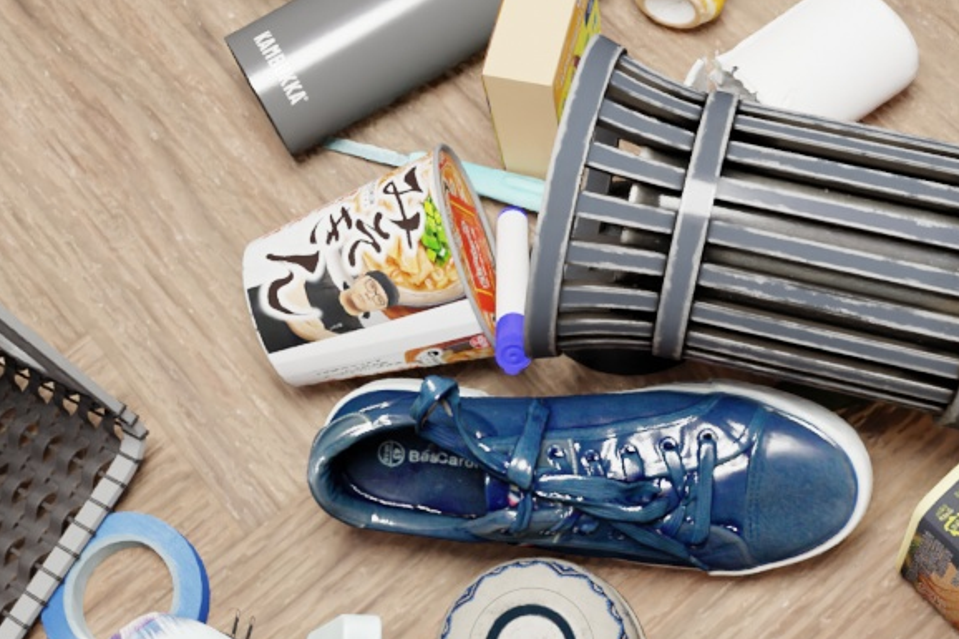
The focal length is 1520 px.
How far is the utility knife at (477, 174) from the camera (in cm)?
91.6
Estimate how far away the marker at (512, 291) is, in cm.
84.3
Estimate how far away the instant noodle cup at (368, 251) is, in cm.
84.8
